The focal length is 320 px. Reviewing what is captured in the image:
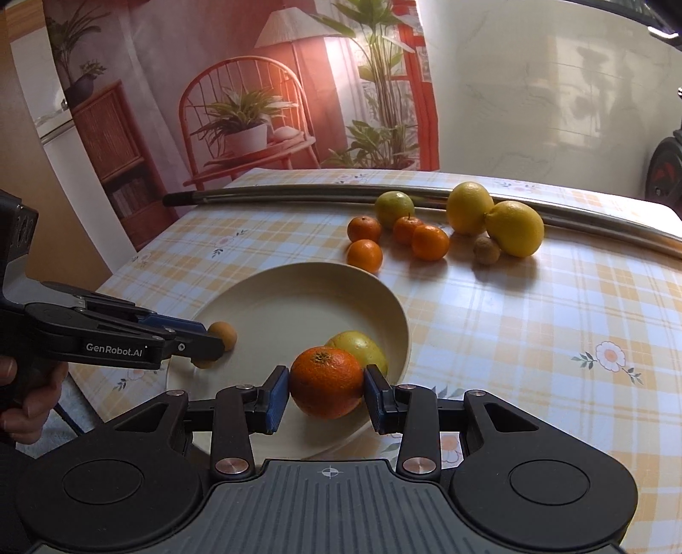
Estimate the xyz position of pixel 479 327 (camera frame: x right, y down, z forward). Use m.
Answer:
(0.125, 0.024, 0.241)

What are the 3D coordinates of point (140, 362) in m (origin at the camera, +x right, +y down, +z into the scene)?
(-0.106, 0.036, 0.156)

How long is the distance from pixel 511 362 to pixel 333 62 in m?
1.052

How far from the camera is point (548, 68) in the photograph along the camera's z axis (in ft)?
2.605

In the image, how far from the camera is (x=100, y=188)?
2.799 ft

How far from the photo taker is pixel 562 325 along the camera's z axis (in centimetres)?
21.5

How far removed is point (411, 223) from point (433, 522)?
32.1 cm

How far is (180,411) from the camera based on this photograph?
7.9 centimetres

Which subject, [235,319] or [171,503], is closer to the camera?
[171,503]

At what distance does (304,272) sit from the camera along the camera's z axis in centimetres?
30.9

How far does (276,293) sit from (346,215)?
0.172m

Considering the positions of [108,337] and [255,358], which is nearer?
[108,337]

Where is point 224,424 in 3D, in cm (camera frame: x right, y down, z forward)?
(-2.7, 3.3, 7.5)

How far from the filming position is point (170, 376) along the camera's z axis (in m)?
0.234

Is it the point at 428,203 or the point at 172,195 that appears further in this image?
the point at 172,195

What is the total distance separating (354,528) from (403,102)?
48.89 inches

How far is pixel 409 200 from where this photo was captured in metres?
0.355

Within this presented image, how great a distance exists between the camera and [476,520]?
0.129 feet

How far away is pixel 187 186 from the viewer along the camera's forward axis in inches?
38.10

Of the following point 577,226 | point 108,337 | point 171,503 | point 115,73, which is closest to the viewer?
point 171,503

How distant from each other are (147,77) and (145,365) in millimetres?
1012

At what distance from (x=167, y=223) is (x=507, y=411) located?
116.3cm

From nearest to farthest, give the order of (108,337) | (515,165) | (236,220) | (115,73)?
1. (108,337)
2. (236,220)
3. (115,73)
4. (515,165)
